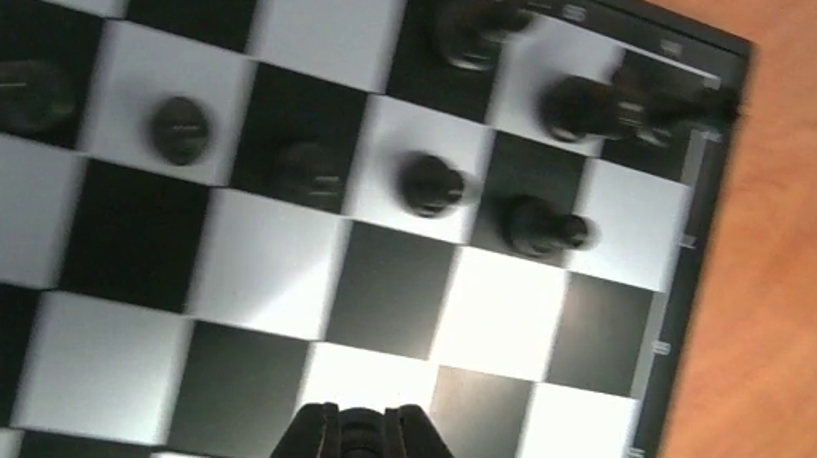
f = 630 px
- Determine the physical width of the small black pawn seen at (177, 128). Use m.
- 0.014 m
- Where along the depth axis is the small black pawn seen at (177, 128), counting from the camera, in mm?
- 139 mm
